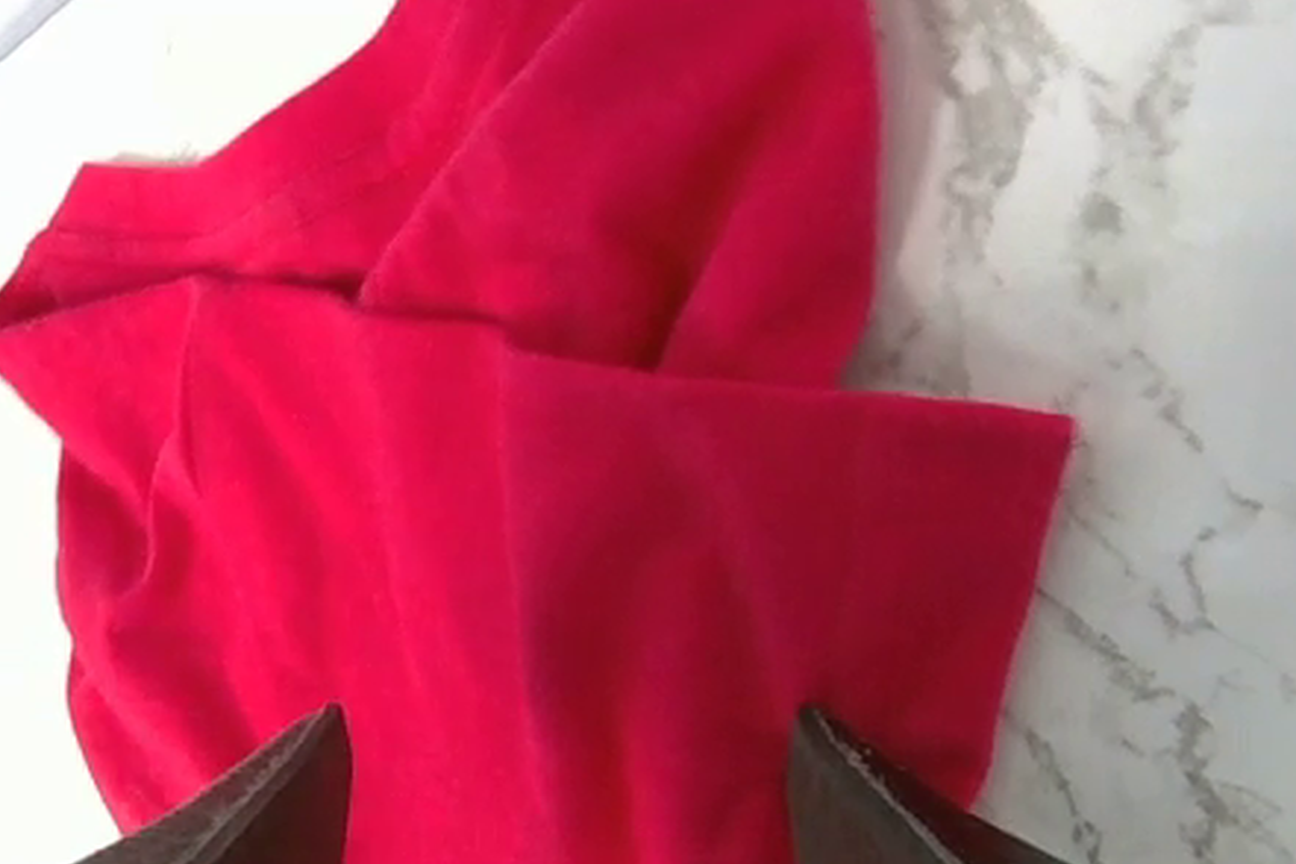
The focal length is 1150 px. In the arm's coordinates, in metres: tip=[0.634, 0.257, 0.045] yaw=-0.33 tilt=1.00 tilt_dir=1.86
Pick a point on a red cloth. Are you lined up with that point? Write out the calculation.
Red cloth: at (459, 433)
Spot straight below the gripper: (620, 727)
Error right in the picture ≈ -0.030 m
Error up in the picture ≈ 0.039 m
Picture right, in the arm's axes = (cos(yaw), sin(yaw)) = (cos(-0.33), sin(-0.33)) = (0.946, -0.324)
Picture up, in the arm's axes = (-sin(yaw), cos(yaw)) = (0.324, 0.946)
Move = error right × picture right + error up × picture up = -0.030 × (0.946, -0.324) + 0.039 × (0.324, 0.946) = (-0.016, 0.047) m
Goal = tip + move = (0.634, 0.257) + (-0.016, 0.047) = (0.618, 0.304) m
Length of the move = √((-0.016)² + 0.047²) = 0.050 m
Lined up (within 0.02 m)? 0.050 ≥ 0.02, so no
